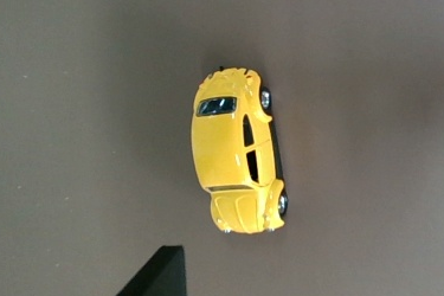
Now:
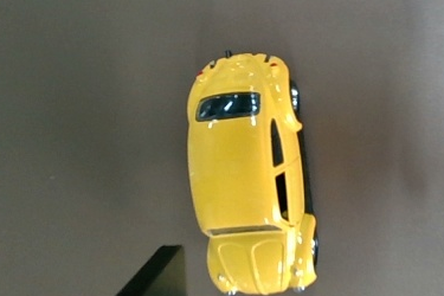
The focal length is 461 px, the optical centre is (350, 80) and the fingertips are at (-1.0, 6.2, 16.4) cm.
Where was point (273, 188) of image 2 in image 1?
[244, 161]
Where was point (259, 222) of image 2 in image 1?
[237, 182]
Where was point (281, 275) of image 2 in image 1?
[256, 220]
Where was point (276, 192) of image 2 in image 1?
[247, 163]
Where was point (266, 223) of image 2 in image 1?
[242, 183]
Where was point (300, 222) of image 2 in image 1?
[270, 184]
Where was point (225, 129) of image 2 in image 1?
[214, 122]
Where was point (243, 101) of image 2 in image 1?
[227, 102]
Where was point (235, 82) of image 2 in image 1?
[222, 89]
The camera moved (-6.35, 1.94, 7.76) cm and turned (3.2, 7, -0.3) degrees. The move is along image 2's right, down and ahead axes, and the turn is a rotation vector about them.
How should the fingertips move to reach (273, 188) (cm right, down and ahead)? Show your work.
In image 1: (244, 161)
Lens distortion: small
Corrected for the turn = (244, 161) rotated by (-3.2, -7, 0.3) degrees = (180, 191)
Shift in x = 180 − 273 = -93 px
Pixels from centre = 180 − 350 = -170 px
Depth = (focal length × move right − pixels from centre × move ahead) ÷ shift = (461 × (-6.35) − (-170) × 7.76) ÷ (-93) = (-2927.35 − (-1319.2)) ÷ (-93) = -1608.15 ÷ (-93) = 17.3 cm
Right of the camera = (x − centre x) × depth ÷ focal length = (273 − 350) × 17.3 ÷ 461 = -2.9 cm
Down from the camera = (y − centre y) × depth ÷ focal length = (188 − 80) × 17.3 ÷ 461 = 4.1 cm
From the fingertips = (right, down, depth) − fingertips = (-2.9, 4.1, 17.3) − (-1.0, 6.2, 16.4) = (-1.9, -2.1, 0.9) cm
Between the fingers? no
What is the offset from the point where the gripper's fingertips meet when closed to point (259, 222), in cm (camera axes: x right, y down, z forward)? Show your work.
In image 1: (237, 182)
Lens distortion: small
Corrected for the turn = (237, 182) rotated by (-3.2, -7, 0.3) degrees = (172, 213)
Shift in x = 172 − 259 = -87 px
Pixels from centre = 172 − 350 = -178 px
Depth = (focal length × move right − pixels from centre × move ahead) ÷ shift = (461 × (-6.35) − (-178) × 7.76) ÷ (-87) = (-2927.35 − (-1381.28)) ÷ (-87) = -1546.07 ÷ (-87) = 17.8 cm
Right of the camera = (x − centre x) × depth ÷ focal length = (259 − 350) × 17.8 ÷ 461 = -3.5 cm
Down from the camera = (y − centre y) × depth ÷ focal length = (222 − 80) × 17.8 ÷ 461 = 5.5 cm
From the fingertips = (right, down, depth) − fingertips = (-3.5, 5.5, 17.8) − (-1.0, 6.2, 16.4) = (-2.5, -0.7, 1.4) cm
Between the fingers? maybe
